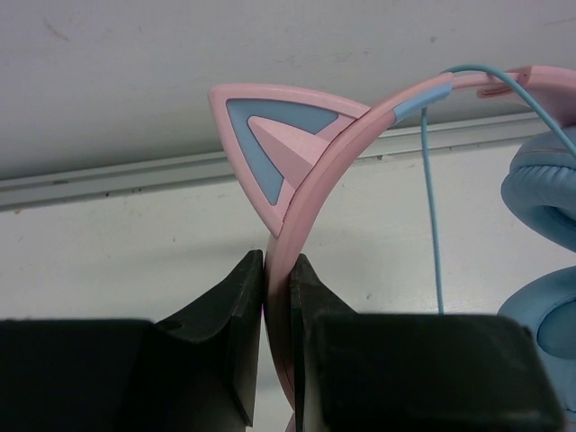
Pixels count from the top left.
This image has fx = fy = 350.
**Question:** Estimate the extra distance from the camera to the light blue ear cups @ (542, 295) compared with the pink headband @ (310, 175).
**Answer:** 4.8 cm

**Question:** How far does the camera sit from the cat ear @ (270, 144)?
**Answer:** 11.7 cm

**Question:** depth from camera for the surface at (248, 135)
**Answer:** 11.5 cm

